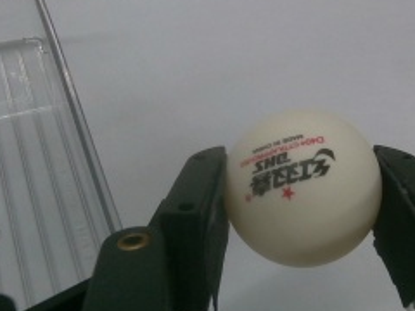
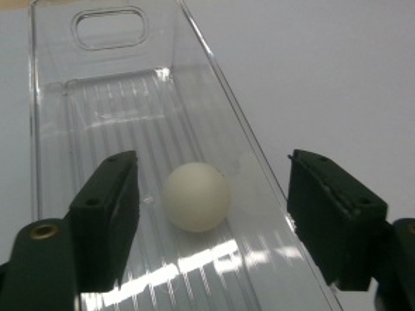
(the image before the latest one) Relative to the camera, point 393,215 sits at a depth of 7.7 cm.
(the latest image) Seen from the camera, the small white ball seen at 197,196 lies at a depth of 16.8 cm.
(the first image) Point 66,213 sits 19.0 cm from the camera.
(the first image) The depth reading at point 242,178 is 8.6 cm.
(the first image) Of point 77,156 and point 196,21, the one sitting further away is point 196,21.
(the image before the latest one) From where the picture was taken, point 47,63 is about 24.1 cm away.
